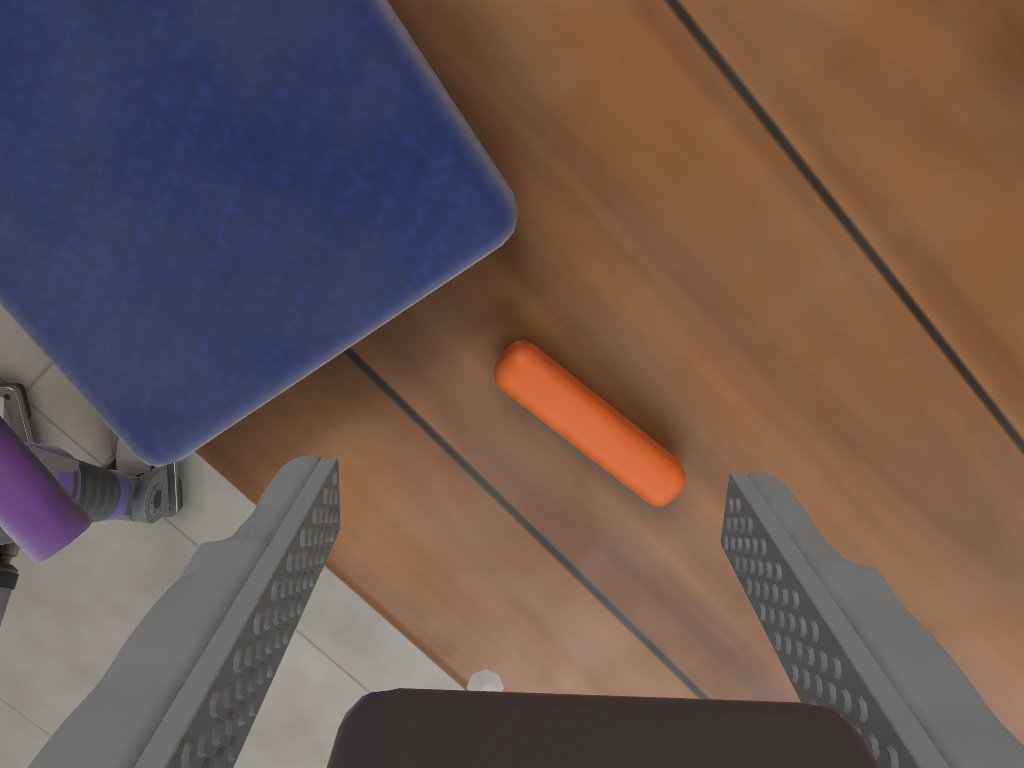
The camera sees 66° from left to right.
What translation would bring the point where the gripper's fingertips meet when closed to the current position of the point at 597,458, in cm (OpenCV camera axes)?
(1.9, -0.5, 4.4)

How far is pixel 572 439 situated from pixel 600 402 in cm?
1.2

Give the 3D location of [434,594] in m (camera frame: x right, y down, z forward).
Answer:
(-0.024, 0.065, 0.243)

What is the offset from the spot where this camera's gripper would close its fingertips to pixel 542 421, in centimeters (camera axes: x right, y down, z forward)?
(0.4, -1.4, 5.6)

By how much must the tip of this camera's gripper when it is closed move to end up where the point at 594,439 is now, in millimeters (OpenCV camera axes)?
(17, -10, 42)

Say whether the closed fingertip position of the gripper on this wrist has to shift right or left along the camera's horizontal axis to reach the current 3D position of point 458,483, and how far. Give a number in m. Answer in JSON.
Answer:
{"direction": "left", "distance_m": 0.020}

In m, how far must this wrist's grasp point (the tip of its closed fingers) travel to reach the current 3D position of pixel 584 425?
0.045

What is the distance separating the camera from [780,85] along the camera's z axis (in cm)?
19.0

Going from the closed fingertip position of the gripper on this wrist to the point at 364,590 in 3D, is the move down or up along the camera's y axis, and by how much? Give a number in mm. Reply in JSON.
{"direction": "down", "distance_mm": 39}

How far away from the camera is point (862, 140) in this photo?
0.635 ft

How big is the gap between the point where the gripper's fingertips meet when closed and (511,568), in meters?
0.079

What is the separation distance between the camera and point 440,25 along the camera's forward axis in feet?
0.619

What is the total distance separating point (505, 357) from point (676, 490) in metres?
0.059

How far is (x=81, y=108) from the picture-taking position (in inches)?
6.84

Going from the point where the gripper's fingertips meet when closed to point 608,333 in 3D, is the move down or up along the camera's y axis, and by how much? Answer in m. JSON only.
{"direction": "up", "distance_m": 0.038}

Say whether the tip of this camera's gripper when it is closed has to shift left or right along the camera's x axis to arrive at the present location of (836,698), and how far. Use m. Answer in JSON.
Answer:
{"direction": "right", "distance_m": 0.040}

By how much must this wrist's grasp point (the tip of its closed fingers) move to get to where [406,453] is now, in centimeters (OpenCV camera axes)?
(-3.5, -0.5, 6.1)

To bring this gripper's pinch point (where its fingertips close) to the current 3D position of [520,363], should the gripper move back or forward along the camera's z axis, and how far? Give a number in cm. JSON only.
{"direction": "forward", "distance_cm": 3.6}

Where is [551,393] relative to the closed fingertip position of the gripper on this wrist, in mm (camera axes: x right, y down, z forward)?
(6, -22, 38)

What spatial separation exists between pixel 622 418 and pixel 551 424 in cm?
2.0
